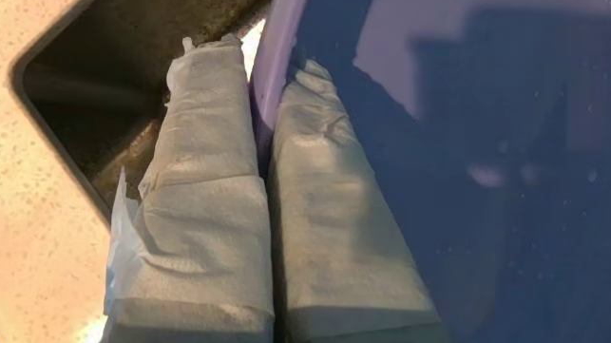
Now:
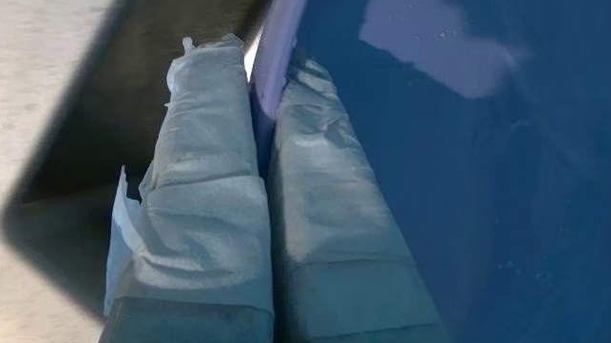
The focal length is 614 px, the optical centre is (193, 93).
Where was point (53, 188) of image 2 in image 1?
[69, 57]
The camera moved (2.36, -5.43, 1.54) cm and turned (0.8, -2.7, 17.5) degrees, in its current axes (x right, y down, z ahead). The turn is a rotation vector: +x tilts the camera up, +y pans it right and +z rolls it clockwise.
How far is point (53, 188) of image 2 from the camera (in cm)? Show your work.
In image 1: (69, 57)
Lens distortion: small
Without the rotation = (69, 57) rotated by (-0.8, 2.7, -17.5) degrees = (95, 100)
Disparity in y = 100 - 188 = -88 px
Pixels from centre = 100 - 93 = 7 px
Depth = (focal length * move down - pixels from centre * move ahead) / disparity = (614 * (-5.43) - 7 * 1.54) / (-88) = (-3334.02 - 10.78) / (-88) = -3344.8 / (-88) = 38.0 cm
